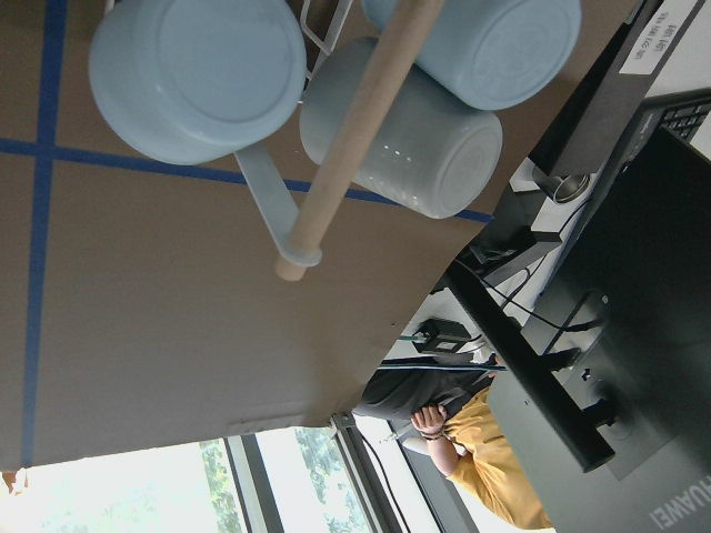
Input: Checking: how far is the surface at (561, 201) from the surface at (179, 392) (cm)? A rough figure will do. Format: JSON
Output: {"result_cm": 52}
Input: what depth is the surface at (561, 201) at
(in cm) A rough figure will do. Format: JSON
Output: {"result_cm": 67}
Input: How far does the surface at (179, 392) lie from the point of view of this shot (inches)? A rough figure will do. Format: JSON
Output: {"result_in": 22}
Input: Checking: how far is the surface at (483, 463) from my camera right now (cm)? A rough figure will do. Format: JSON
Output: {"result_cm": 167}
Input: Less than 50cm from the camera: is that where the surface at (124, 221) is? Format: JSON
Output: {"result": true}
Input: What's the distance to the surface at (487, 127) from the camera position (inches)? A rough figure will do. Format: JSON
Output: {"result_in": 9}
